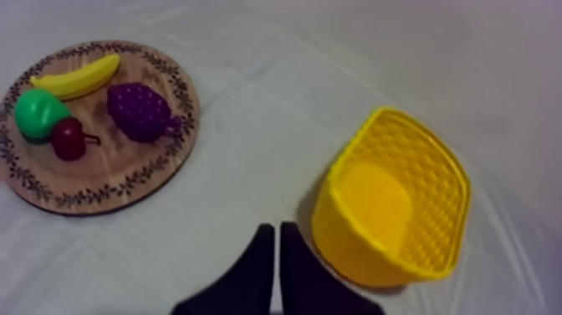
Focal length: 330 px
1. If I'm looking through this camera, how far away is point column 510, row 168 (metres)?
0.580 m
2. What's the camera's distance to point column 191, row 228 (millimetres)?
346 mm
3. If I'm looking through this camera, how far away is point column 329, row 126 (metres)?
0.509 m
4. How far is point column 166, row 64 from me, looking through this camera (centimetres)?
45.6 cm
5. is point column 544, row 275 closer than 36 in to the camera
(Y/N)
Y
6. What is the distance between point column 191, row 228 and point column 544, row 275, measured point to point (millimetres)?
705 mm
